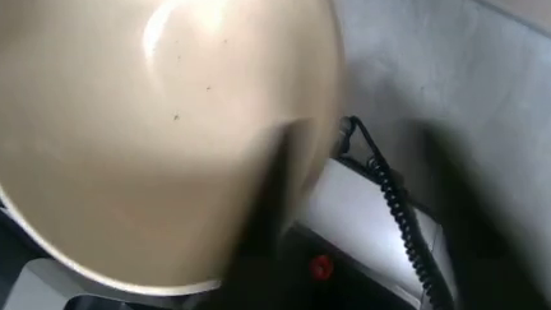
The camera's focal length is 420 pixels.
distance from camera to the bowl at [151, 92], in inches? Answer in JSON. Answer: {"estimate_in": 6.9}
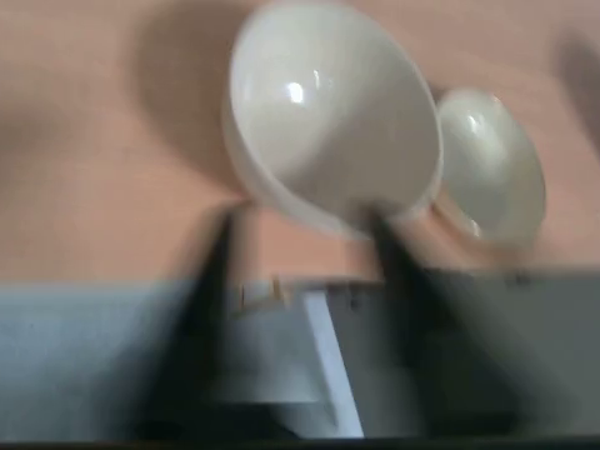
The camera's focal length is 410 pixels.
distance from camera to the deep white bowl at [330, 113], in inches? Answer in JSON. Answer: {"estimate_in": 11.3}
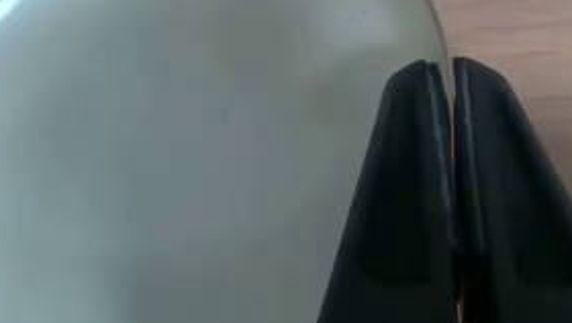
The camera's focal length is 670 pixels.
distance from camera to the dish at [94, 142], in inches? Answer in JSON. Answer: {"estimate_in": 7.0}
